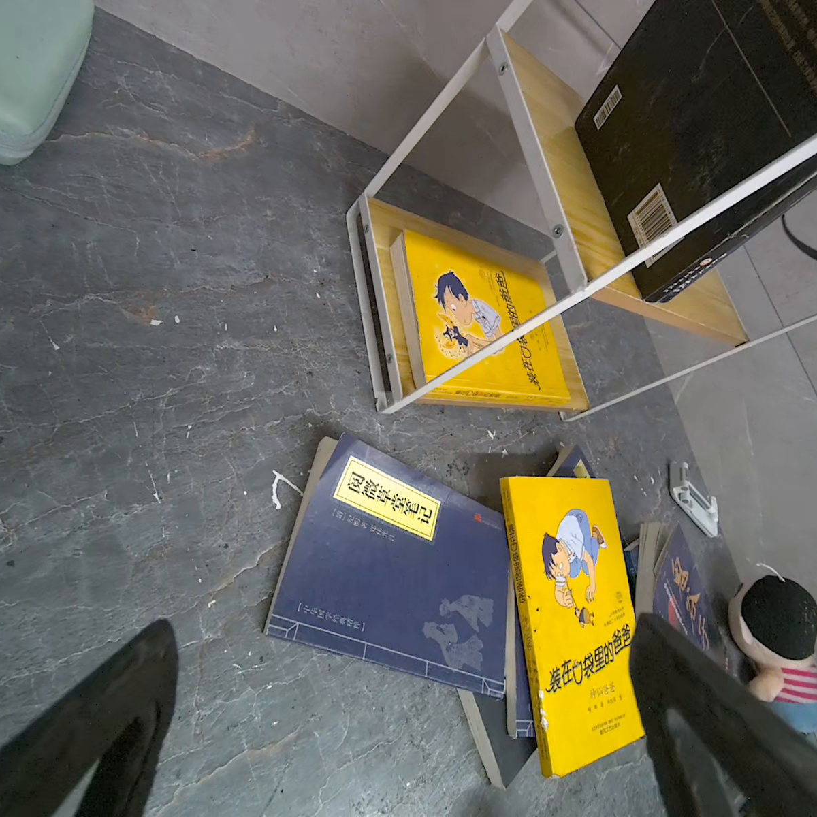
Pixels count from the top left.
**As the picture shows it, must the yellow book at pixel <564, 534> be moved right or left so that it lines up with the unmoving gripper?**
left

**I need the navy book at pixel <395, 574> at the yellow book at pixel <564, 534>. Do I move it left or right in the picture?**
right

